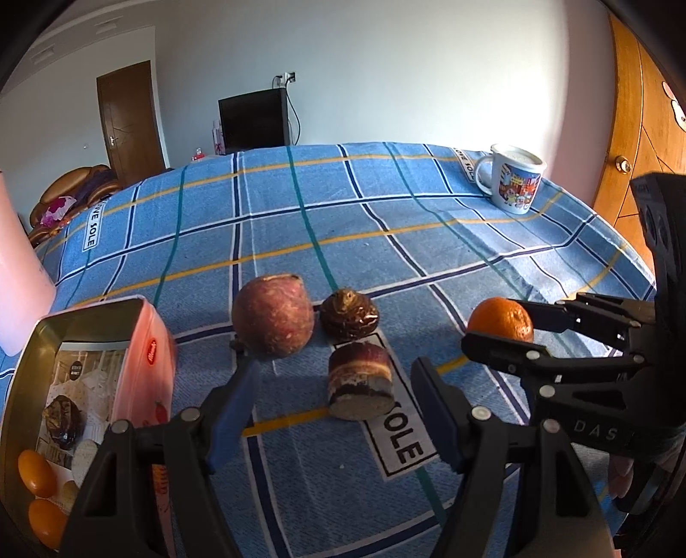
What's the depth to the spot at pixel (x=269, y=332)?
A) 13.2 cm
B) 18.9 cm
A) 13.2 cm
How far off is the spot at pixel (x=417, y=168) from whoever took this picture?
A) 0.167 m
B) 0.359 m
B) 0.359 m
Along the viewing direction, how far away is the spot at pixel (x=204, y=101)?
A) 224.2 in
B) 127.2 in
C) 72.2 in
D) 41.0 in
C) 72.2 in
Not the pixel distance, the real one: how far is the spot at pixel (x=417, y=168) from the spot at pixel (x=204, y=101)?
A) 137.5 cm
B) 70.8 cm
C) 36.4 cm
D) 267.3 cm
D) 267.3 cm
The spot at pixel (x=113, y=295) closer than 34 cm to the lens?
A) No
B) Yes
B) Yes
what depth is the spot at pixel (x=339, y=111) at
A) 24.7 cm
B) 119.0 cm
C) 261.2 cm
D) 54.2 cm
B) 119.0 cm
